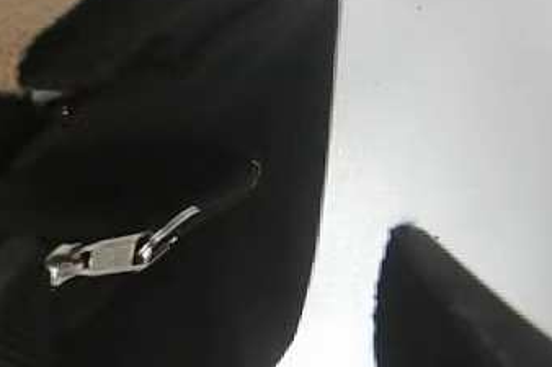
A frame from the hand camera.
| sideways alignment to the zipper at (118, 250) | 0.021 m to the left |
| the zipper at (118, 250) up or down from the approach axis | down |
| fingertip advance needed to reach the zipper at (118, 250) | 0.056 m |
